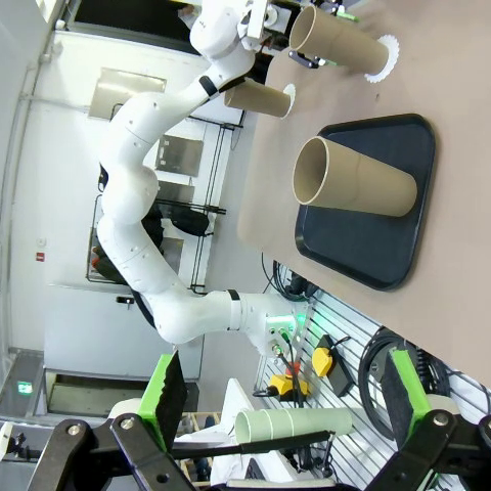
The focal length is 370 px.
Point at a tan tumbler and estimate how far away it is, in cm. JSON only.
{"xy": [335, 176], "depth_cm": 41.4}
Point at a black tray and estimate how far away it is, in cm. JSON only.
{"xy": [368, 248], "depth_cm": 57.3}
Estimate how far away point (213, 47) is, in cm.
63.4
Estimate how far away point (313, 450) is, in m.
0.853
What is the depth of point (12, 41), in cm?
238.4
